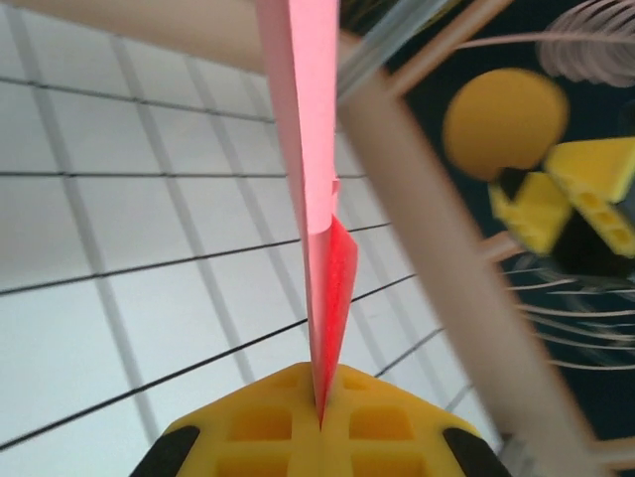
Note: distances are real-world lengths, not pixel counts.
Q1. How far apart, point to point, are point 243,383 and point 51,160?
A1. 0.266 m

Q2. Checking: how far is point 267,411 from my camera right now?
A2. 0.071 m

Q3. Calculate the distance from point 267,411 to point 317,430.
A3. 0.012 m

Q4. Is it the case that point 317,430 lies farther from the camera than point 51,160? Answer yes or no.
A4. no

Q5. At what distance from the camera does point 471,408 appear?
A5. 0.617 m

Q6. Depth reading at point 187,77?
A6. 0.521 m

